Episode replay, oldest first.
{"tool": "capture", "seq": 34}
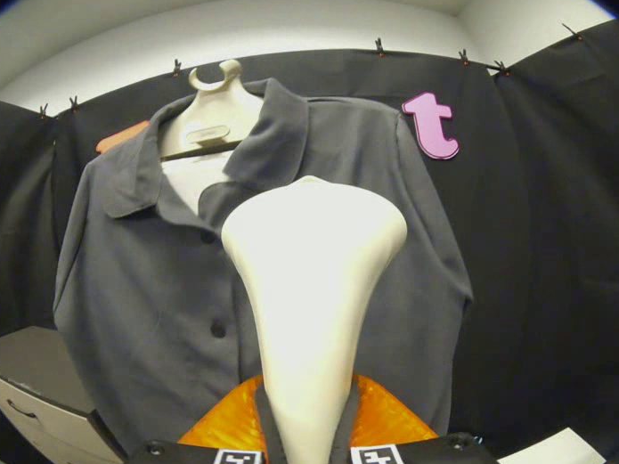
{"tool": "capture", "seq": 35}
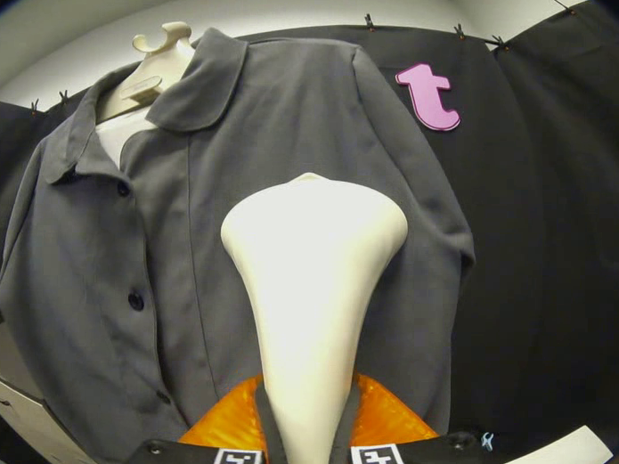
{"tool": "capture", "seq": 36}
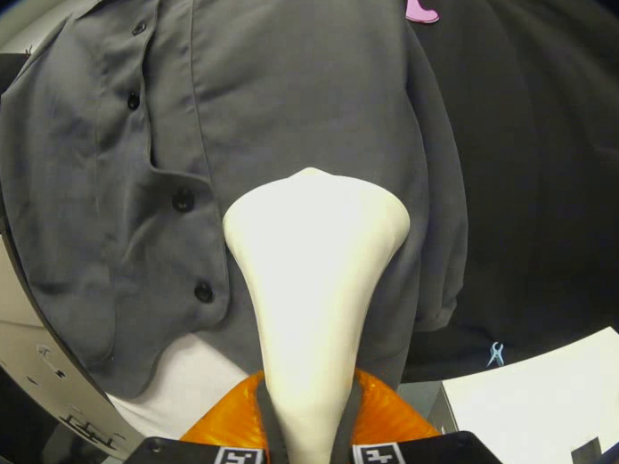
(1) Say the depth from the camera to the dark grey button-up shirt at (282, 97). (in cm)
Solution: 18.2 centimetres
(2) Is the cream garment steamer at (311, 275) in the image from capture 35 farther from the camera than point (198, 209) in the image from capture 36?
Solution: no
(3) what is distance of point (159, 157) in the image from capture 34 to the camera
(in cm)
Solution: 27.2 centimetres
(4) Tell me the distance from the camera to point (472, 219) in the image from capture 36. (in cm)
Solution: 86.5 centimetres
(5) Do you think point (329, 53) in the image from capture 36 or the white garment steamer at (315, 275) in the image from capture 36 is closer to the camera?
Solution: the white garment steamer at (315, 275) in the image from capture 36
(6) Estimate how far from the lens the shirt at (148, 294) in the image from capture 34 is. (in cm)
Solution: 24.9 centimetres
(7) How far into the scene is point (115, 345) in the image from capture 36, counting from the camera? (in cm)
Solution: 21.5 centimetres
